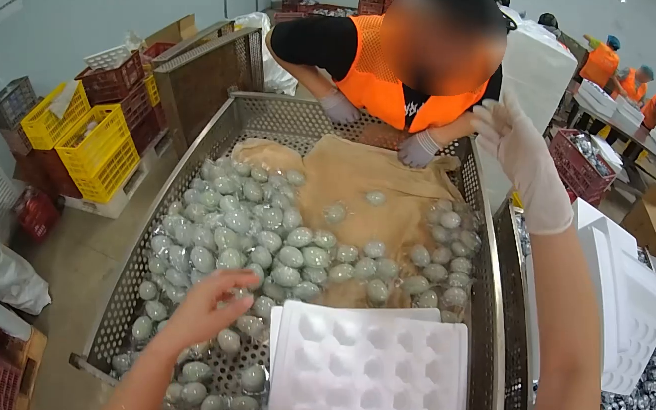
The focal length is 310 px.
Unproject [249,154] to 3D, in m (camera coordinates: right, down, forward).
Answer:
(-0.243, -0.161, 0.929)

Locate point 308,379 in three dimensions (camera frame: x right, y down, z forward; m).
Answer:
(-0.039, 0.310, 0.483)

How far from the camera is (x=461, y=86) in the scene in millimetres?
657

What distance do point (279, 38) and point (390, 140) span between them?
0.483 m

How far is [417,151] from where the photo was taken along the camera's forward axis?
0.853 m

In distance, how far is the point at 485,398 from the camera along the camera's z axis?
47.5 cm

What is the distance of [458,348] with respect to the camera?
52.0 cm

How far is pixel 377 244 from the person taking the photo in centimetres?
74.3

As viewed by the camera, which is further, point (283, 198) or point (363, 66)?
point (283, 198)

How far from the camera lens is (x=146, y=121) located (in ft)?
6.804

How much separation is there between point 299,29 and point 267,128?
1.447 ft

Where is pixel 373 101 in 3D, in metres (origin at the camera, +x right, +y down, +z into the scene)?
(0.115, -0.272, 0.764)

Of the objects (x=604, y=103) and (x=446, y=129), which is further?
(x=604, y=103)

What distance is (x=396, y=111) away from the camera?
2.488 ft

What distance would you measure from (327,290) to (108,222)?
193.6 centimetres

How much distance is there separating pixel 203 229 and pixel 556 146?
212.9 cm

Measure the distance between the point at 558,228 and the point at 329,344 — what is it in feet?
1.327

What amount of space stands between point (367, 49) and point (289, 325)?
0.583 m

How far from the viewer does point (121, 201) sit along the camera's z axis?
1.813 meters

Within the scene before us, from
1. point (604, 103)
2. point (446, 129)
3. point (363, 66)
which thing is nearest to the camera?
point (363, 66)

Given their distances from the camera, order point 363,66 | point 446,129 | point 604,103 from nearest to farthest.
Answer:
point 363,66
point 446,129
point 604,103

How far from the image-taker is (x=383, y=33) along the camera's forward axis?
1.696ft
